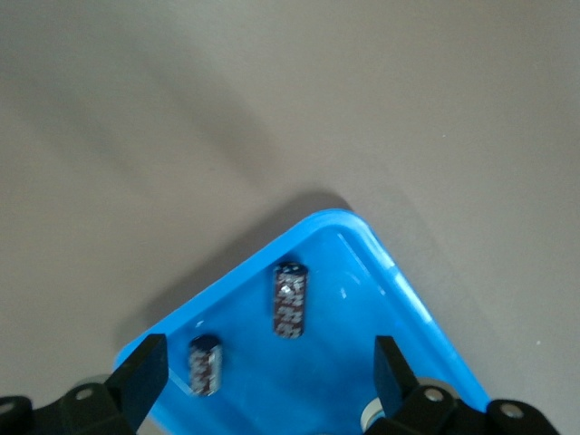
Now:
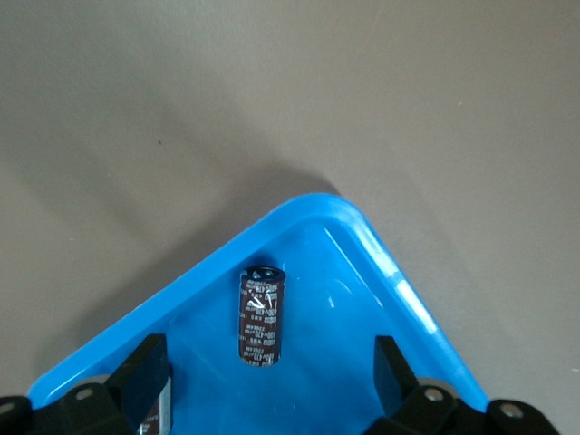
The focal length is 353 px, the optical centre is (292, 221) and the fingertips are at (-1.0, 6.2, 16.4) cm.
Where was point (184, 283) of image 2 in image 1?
[234, 276]
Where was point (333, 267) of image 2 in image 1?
[345, 263]
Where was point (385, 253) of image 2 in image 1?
[385, 252]
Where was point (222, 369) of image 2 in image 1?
[259, 341]
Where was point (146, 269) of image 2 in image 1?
[200, 266]
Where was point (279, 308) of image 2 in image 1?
[304, 294]
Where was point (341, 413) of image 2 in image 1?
[350, 379]
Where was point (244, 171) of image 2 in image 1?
[276, 191]
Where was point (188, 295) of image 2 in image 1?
[236, 285]
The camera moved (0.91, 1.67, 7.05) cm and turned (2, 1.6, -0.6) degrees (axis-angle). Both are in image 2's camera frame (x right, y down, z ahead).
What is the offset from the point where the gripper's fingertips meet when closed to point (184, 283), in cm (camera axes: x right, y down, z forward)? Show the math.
In image 1: (234, 276)
Lens distortion: small
Without the rotation = (234, 276) rotated by (-2, -1.6, 0.6) degrees = (223, 288)
Parallax in x = 223 - 184 = 39 px
Pixels from centre = 223 - 292 = -69 px
Depth = (focal length * move right - pixels from centre * move ahead) / parallax = (353 * 0.91 - (-69) * 7.05) / 39 = (321.23 - (-486.45)) / 39 = 807.68 / 39 = 20.7 cm
Right of the camera = (x - centre x) * depth / focal length = (184 - 292) * 20.7 / 353 = -6.3 cm
Down from the camera = (y - centre y) * depth / focal length = (283 - 221) * 20.7 / 353 = 3.6 cm
From the fingertips = (right, down, depth) - fingertips = (-6.3, 3.6, 20.7) - (-1.0, 6.2, 16.4) = (-5.3, -2.6, 4.3) cm
Between the fingers? no
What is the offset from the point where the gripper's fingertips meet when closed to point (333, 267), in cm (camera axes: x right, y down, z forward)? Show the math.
In image 1: (345, 263)
Lens distortion: small
Without the rotation = (345, 263) rotated by (-2, -1.6, 0.6) degrees = (335, 276)
Parallax in y = 276 - 267 = 9 px, too small to triangulate
Depth: about 24.6 cm
Right of the camera = (x - centre x) * depth / focal length = (333 - 292) * 24.6 / 353 = 2.9 cm
Down from the camera = (y - centre y) * depth / focal length = (267 - 221) * 24.6 / 353 = 3.2 cm
From the fingertips = (right, down, depth) - fingertips = (2.9, 3.2, 24.6) - (-1.0, 6.2, 16.4) = (3.9, -3.0, 8.2) cm
Between the fingers? no
